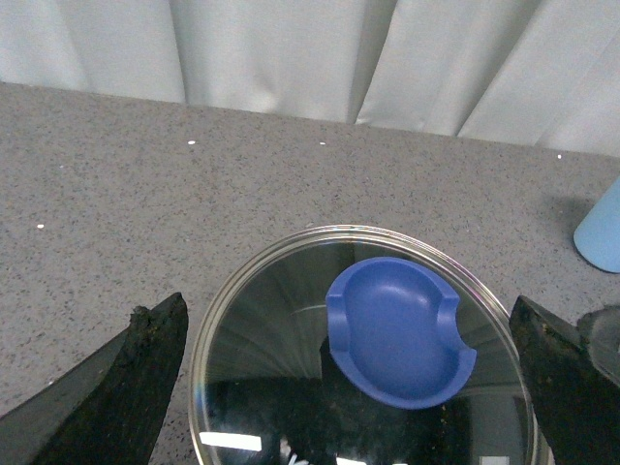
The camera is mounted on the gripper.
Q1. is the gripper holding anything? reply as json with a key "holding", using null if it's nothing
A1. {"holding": null}

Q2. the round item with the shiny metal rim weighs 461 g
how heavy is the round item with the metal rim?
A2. it weighs 461 g.

Q3. Approach-axis distance from fingertips to the knob at 396,334, please. Measure in centimetres. Use a full sentence.
A3. In the gripper's forward direction, the gap from the tips to the knob at 396,334 measures 3.1 centimeters.

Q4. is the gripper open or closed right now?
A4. open, fingers wide apart

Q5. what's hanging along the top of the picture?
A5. a whitish curtain or sheet

